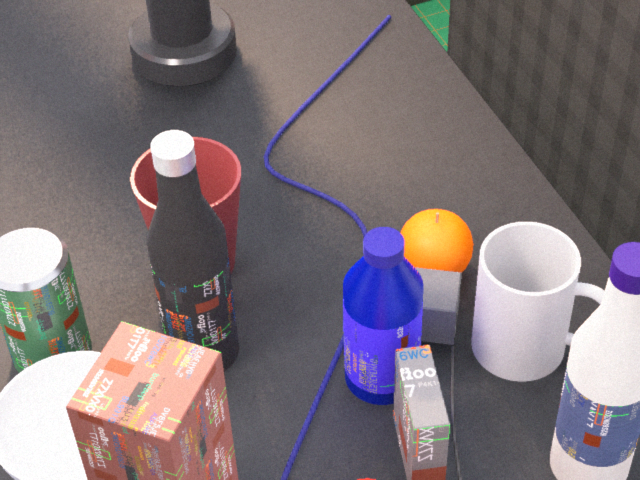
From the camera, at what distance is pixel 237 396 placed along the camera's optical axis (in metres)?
1.009

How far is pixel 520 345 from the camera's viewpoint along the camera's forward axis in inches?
38.51

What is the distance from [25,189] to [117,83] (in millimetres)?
170

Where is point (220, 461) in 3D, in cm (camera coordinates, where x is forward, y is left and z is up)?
(84.6, 6.8, -15.0)

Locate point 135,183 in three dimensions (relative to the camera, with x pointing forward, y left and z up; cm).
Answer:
(102.9, 15.2, 4.7)

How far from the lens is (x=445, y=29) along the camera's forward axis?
107.35 inches

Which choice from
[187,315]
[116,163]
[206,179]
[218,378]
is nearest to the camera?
[218,378]

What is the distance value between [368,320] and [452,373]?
12.4 cm

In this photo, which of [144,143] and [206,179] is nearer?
[206,179]

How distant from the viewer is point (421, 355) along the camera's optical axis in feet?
3.016

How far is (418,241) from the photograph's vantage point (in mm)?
1050

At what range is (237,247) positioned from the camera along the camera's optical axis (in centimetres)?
112.2

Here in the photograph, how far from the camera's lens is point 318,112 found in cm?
124.6

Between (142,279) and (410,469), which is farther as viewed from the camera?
(142,279)

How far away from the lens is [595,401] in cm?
85.5

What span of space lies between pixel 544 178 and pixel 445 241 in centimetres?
17.5

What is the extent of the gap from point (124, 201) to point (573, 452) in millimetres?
488
